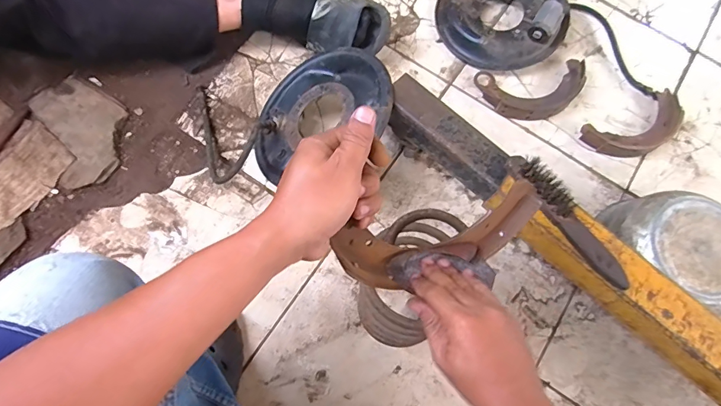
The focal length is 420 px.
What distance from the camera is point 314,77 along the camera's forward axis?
31.30 inches

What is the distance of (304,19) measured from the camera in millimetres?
786

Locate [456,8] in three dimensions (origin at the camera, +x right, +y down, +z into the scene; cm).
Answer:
(20.5, -41.6, 89.7)

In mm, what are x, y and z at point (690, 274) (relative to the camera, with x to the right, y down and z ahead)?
(507, 110, 643)

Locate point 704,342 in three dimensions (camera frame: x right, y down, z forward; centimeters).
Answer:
(47.0, 19.1, 57.2)

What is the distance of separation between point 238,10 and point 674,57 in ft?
3.028

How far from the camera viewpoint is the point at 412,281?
40.0 cm

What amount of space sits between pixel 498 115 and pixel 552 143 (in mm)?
124

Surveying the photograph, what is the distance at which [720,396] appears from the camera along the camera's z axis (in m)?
0.588

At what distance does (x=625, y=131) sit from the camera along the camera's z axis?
840 mm

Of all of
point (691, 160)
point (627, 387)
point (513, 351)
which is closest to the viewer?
point (513, 351)

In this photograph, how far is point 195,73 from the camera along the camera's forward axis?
2.771 ft

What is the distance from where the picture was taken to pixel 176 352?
0.872ft

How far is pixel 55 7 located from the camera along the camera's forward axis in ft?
2.231

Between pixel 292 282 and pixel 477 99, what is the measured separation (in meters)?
0.518

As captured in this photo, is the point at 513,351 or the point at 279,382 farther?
the point at 279,382

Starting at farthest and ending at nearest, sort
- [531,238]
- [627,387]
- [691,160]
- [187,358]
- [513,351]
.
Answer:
[691,160] → [627,387] → [531,238] → [513,351] → [187,358]

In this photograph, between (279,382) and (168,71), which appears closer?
(279,382)

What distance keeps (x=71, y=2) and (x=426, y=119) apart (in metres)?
0.617

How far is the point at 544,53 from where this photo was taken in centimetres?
87.1

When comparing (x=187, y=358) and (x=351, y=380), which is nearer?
(x=187, y=358)

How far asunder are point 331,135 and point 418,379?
516 mm

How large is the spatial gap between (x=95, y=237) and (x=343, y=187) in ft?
2.069
